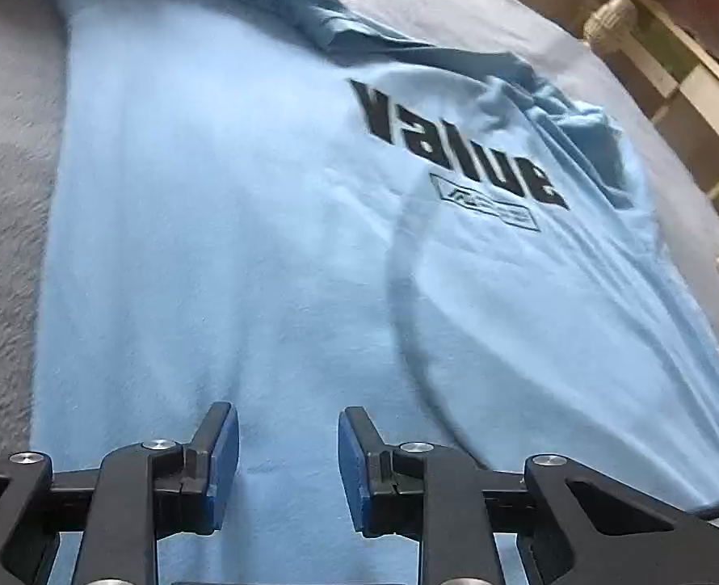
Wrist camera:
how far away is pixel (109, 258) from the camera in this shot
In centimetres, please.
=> 17.4
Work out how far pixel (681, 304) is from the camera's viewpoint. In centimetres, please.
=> 41.5
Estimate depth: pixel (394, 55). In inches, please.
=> 15.9
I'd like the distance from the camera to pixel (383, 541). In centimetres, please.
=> 17.0
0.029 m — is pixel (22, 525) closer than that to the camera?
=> Nope.
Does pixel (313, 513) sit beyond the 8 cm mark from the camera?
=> Yep.
